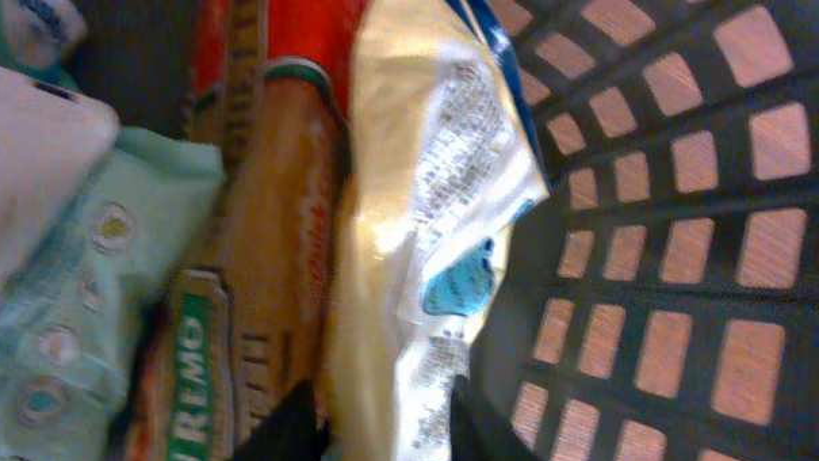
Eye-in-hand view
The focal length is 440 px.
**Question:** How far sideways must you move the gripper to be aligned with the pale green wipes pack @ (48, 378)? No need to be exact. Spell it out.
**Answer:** nine centimetres to the left

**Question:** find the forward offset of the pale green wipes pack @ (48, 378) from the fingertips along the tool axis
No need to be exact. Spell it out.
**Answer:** two centimetres

